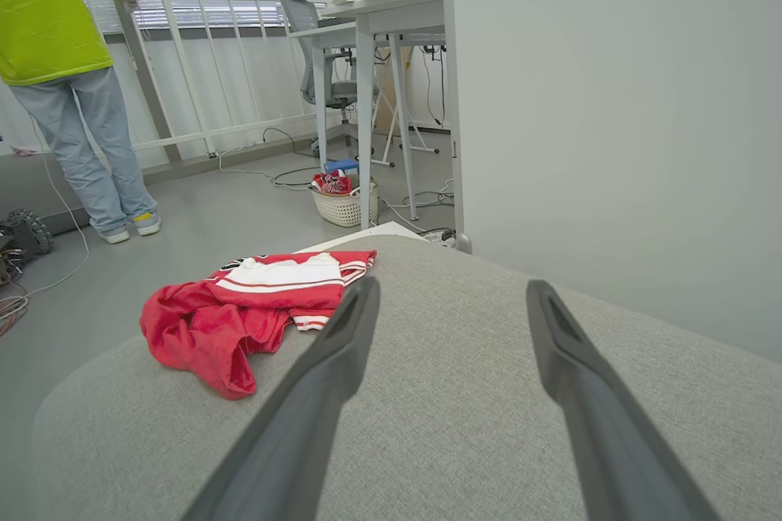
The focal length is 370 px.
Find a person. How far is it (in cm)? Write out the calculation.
Location: (71, 98)
Edge pixels: (33, 120), (118, 78)
Apparent span = sqrt((118 - 33)^2 + (120 - 78)^2) = 95 px
Actual span: about 32.2 cm
Distance = focal length * actual span / apparent span = 370 * 32.2 / 95 = 125.4 cm
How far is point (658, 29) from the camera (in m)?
0.451
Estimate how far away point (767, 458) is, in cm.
23.6
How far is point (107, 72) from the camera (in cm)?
134.1
